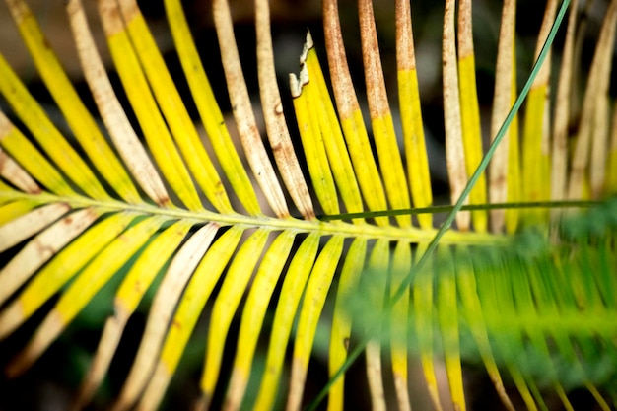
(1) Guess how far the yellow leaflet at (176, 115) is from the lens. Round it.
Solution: about 31 cm
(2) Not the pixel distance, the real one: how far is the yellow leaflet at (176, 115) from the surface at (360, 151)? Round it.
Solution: about 9 cm
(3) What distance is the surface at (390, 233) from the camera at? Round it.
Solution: about 36 cm
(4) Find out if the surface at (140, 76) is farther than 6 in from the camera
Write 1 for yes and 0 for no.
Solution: 1
